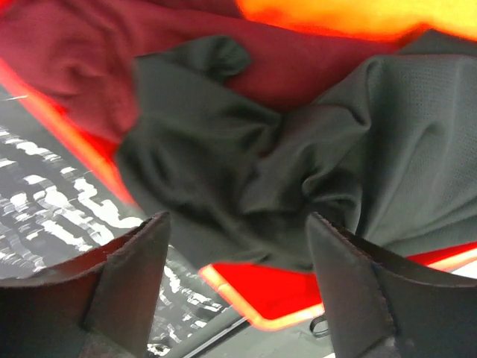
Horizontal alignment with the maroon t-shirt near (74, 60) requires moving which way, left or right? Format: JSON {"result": "left"}
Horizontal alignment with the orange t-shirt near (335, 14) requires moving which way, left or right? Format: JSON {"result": "right"}
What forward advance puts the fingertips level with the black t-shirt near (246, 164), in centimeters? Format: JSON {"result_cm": 2.7}
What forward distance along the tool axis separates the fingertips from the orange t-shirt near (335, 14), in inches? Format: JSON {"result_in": 2.8}
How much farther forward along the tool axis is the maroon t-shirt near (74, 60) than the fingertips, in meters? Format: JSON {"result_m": 0.072}
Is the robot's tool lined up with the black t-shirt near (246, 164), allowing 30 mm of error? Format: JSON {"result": true}
